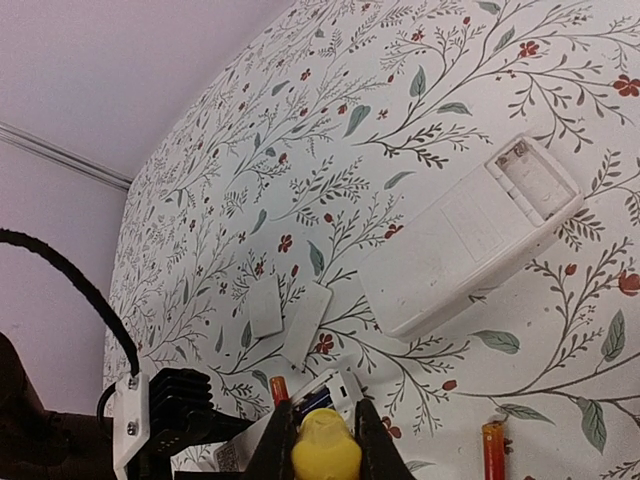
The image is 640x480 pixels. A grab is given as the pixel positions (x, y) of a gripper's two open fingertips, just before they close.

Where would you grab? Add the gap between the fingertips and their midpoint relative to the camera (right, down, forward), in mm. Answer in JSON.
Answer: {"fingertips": [[433, 194], [506, 298]], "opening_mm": 78, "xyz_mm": [81, 2, 176]}

